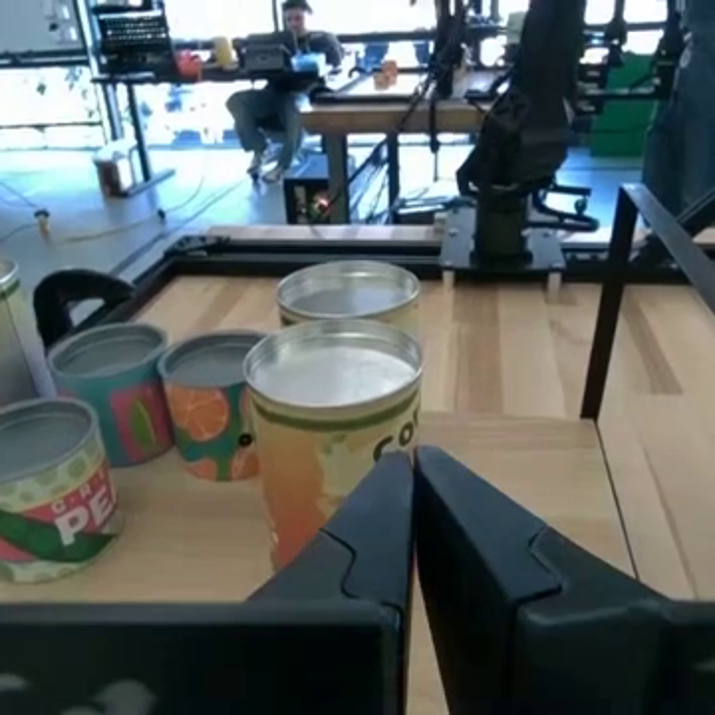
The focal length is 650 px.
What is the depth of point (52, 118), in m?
4.182
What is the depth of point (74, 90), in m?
4.104
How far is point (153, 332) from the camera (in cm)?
36.8
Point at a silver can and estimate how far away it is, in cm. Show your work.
Location: (344, 288)
Edges: (279, 288), (417, 301)
Size in pixels = √((417 − 279)² + (301 − 288)²) = 139 px
Real size ≈ 6.6 cm
Depth = focal length × real size ÷ size in pixels = 650 × 6.6 ÷ 139 = 30.9 cm
